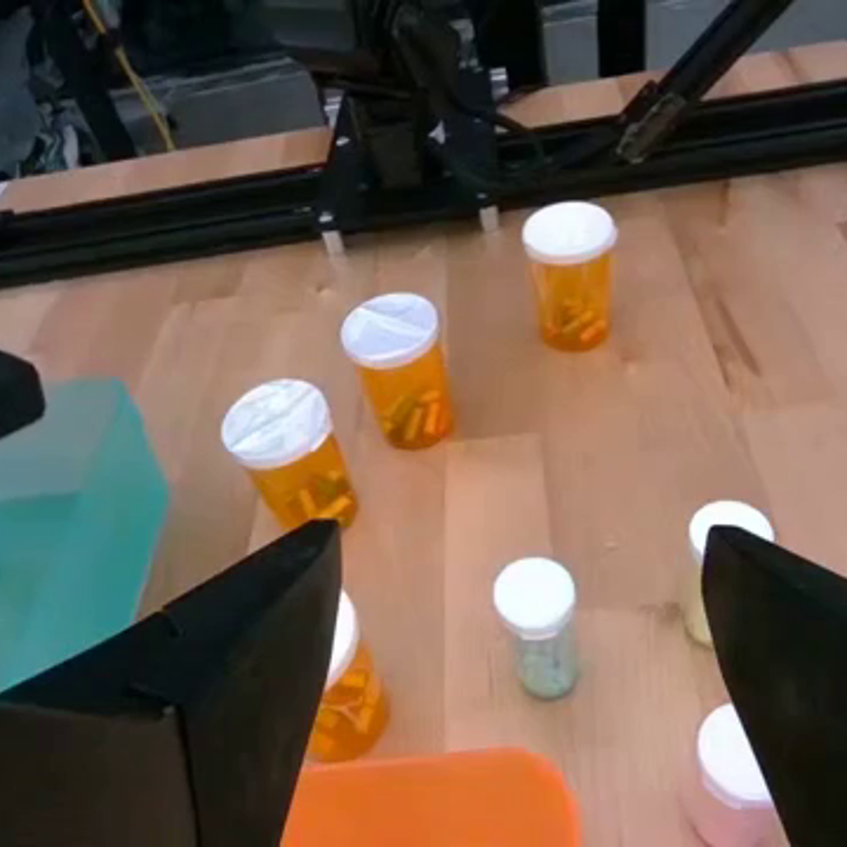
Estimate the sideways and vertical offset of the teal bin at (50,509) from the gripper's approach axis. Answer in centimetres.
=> Left: 22.6 cm; down: 12.0 cm.
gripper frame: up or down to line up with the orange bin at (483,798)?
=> Down.
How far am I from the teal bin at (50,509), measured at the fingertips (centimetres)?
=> 36.8 cm.
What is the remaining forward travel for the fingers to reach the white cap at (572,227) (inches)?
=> 11.6 in.
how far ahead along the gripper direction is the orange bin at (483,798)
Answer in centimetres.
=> 7.6 cm.
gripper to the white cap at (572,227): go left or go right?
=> Right.
